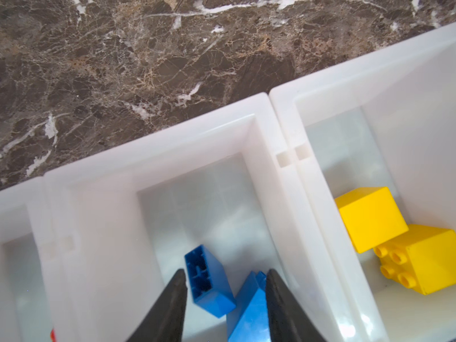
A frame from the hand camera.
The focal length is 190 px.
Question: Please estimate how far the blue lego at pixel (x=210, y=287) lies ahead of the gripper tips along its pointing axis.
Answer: Approximately 2.4 cm.

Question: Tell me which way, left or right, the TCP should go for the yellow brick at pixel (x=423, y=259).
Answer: Right.

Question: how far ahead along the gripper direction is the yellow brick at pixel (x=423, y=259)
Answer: Approximately 3.1 cm.

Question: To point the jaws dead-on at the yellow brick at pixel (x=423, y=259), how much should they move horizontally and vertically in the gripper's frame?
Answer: Right: 14.0 cm, then down: 2.5 cm.

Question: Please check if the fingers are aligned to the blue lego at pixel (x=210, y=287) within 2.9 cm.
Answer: No.

